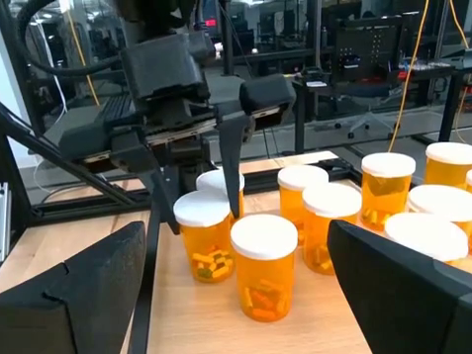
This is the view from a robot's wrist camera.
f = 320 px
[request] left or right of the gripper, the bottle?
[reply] Left!
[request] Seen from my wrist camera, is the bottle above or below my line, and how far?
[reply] Should be 0.078 m down.
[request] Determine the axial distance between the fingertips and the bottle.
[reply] About 0.127 m.
